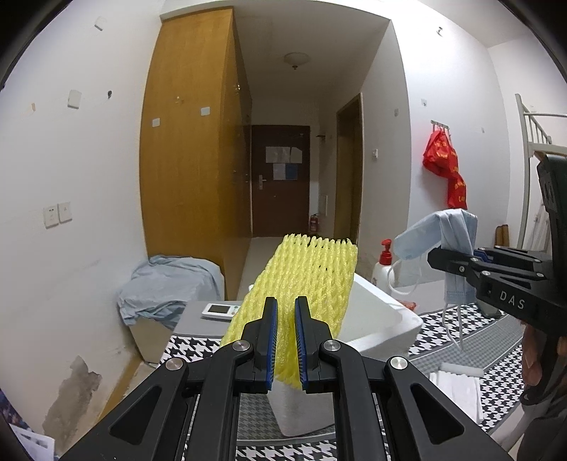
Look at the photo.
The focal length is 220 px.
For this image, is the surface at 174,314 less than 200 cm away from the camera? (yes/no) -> yes
